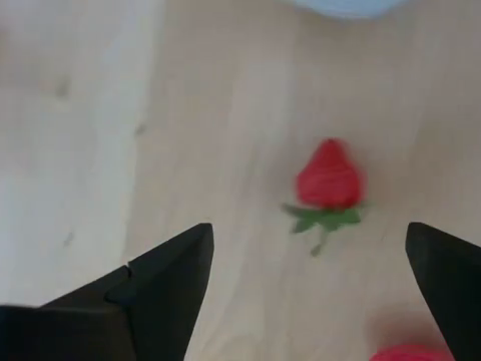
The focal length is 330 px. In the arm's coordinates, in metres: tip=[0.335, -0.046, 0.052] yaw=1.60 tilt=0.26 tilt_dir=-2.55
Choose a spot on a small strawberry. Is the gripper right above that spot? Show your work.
Small strawberry: pixel (330, 181)
Going straight down, the gripper lands at: (318, 208)
Offset right in the picture: about 0.005 m
Offset up in the picture: about 0.015 m
Picture right, in the arm's axes = (cos(yaw), sin(yaw)) = (cos(1.60), sin(1.60)) = (-0.029, 1.000)
Picture up, in the arm's axes = (-sin(yaw), cos(yaw)) = (-1.000, -0.029)
Move = offset right * picture right + offset up * picture up = 0.005 * (-0.029, 1.000) + 0.015 * (-1.000, -0.029) = (-0.015, 0.005) m
Goal = tip + move = (0.335, -0.046) + (-0.015, 0.005) = (0.320, -0.041) m
Distance to move = sqrt((-0.015)^2 + 0.005^2) = 0.016 m
Lined up (within 0.02 m)? 0.016 < 0.02, so yes
